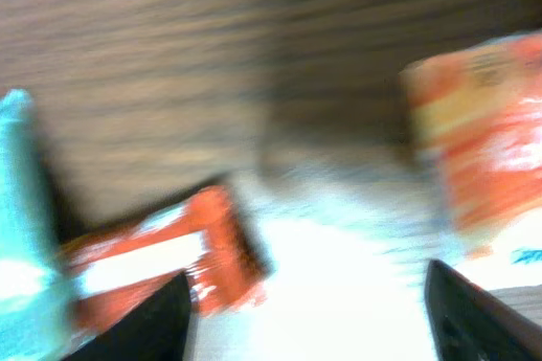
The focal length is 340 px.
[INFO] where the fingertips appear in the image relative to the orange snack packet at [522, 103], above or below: below
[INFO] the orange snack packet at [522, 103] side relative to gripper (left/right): right
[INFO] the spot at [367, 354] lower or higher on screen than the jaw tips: lower
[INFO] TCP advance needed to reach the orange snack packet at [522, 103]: 18mm
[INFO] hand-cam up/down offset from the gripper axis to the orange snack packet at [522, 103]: 50mm up
